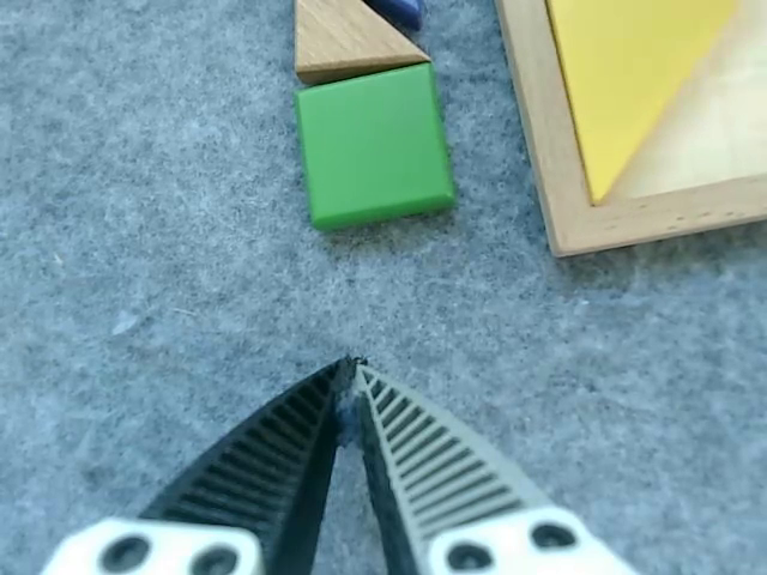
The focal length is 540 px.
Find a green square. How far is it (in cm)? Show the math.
Position in the image: (376, 162)
Edges: (360, 77), (385, 219)
Span in pixels = sqrt((385 - 360)**2 + (219 - 77)**2) = 144 px
True span ~ 3.5 cm
Depth = focal length * true span / span in pixels = 540 * 3.5 / 144 = 13.1 cm
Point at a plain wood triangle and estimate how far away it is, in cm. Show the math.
Position in the image: (344, 41)
Edges: (295, 41), (409, 41)
Span in pixels = 409 - 295 = 114 px
True span ~ 2.8 cm
Depth = focal length * true span / span in pixels = 540 * 2.8 / 114 = 13.3 cm
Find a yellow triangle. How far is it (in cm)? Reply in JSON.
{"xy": [629, 53], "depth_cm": 12.1}
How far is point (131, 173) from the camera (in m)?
0.146
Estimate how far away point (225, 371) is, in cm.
13.7
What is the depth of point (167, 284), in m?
0.142
